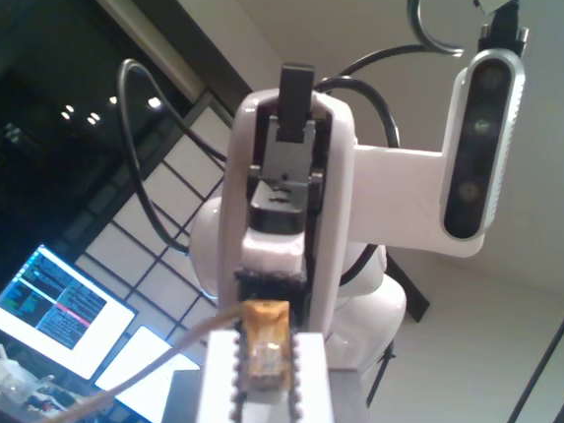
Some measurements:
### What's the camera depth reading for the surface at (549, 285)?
Approximately 2.70 meters.

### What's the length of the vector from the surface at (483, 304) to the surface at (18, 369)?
roughly 2.08 meters

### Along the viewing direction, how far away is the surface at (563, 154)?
Around 2.02 meters.

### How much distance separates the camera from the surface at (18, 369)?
Looks like 1.65 meters.

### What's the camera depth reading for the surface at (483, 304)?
2.88 meters, roughly.

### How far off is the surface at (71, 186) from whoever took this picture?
Close to 2.19 meters.

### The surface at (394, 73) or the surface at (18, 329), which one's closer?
The surface at (18, 329) sits closer.

